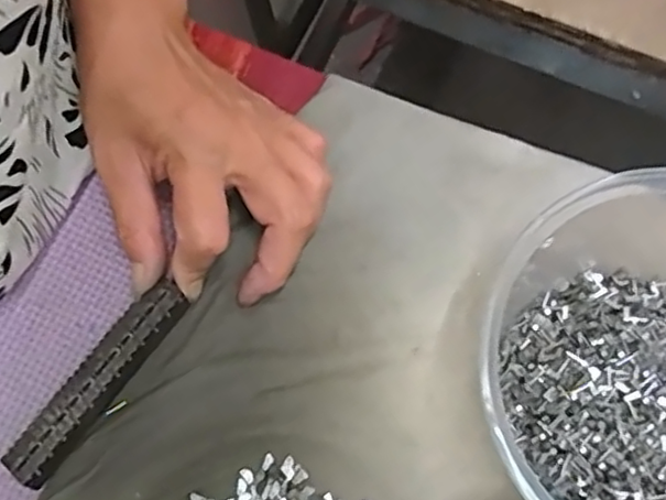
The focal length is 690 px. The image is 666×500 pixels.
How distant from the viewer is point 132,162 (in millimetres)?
281

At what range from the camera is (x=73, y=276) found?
0.307 metres

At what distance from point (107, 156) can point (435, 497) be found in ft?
0.635

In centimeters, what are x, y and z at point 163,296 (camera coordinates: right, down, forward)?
(-7.2, 2.0, 29.0)

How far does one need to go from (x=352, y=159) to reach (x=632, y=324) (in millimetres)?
143

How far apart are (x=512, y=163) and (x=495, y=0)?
0.074 meters

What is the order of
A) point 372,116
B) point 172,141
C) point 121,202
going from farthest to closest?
1. point 372,116
2. point 121,202
3. point 172,141

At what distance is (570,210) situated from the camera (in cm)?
23.7

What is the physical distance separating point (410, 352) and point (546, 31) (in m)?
0.164

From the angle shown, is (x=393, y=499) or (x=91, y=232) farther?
(x=91, y=232)

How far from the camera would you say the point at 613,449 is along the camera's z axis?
264mm

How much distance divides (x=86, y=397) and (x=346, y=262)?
0.125 m

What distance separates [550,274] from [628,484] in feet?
0.302

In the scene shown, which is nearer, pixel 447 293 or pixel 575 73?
pixel 447 293

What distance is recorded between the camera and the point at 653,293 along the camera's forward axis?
0.291 metres

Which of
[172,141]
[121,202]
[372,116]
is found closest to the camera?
[172,141]

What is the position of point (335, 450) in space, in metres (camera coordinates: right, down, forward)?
(0.001, 0.084, 0.280)

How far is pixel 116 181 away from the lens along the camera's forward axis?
0.933ft

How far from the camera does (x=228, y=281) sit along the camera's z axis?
0.303 meters

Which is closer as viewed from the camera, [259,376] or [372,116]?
[259,376]

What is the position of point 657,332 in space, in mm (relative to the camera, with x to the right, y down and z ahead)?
(132, 34, 278)

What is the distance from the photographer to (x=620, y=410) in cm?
26.6

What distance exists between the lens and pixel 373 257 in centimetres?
31.2
